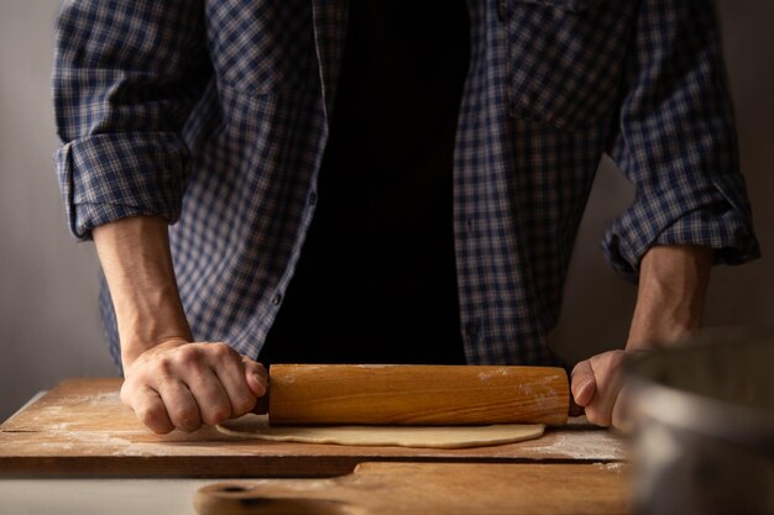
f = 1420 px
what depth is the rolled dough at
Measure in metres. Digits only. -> 1.15
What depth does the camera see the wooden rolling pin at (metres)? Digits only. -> 1.17
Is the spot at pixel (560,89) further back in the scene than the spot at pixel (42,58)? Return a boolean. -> False
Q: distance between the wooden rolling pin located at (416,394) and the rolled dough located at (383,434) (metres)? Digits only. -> 0.05
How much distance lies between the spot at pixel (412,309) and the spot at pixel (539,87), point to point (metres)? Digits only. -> 0.27
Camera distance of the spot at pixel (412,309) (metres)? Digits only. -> 1.52
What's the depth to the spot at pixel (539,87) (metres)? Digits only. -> 1.49
